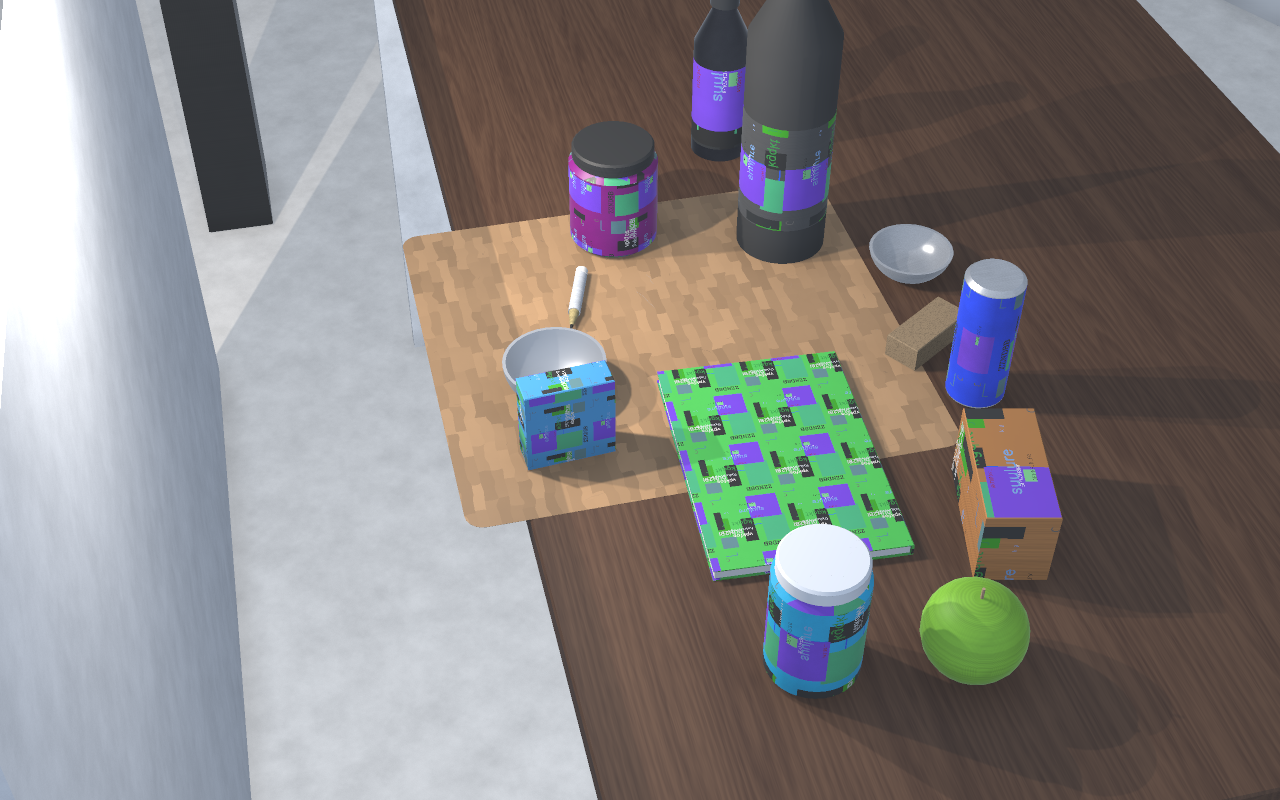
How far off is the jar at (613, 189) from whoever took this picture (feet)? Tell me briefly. Looks like 5.1 ft.
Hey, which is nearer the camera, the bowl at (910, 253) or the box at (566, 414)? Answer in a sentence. I'd say the box.
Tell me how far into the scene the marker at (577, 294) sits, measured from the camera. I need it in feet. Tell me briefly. Depth: 5.1 ft.
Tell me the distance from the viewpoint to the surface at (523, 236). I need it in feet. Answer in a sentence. The camera is 5.4 ft from the surface at (523, 236).
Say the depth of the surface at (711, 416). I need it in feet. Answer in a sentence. It's 4.7 ft away.
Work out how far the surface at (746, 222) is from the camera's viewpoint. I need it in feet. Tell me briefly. 5.3 ft from the camera.
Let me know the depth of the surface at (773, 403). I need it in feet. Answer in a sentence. The depth is 4.7 ft.
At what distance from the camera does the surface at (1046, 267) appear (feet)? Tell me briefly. 5.3 ft from the camera.
